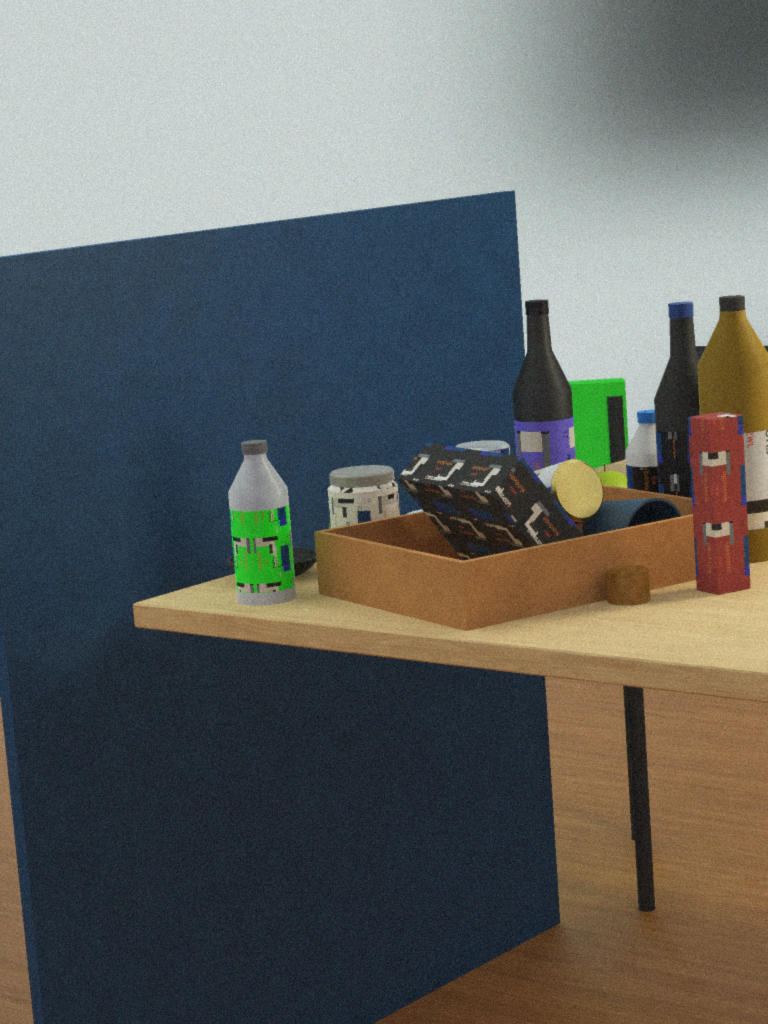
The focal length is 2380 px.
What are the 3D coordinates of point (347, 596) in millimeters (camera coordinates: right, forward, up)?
(-42, 2758, -98)

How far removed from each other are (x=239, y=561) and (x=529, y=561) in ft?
1.213

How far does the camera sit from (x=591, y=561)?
264.8cm

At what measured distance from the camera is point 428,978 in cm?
369.6

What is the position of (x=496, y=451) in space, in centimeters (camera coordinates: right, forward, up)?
(14.7, 311.8, 7.9)

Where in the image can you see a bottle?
[261,531]

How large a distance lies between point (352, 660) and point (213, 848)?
37.6 cm

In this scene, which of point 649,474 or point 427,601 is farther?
point 649,474

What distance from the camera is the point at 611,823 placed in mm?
4477

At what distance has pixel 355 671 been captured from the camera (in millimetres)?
3518

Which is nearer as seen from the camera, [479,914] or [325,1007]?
[325,1007]

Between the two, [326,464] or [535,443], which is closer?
[535,443]

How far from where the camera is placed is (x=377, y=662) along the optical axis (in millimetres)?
3557

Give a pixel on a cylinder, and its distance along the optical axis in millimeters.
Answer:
(628,585), 2625 millimeters

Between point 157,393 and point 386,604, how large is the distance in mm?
624

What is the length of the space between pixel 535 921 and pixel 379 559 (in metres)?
1.394

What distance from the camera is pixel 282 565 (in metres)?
2.770

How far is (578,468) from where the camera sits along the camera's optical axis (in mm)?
2781

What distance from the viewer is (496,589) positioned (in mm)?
2580
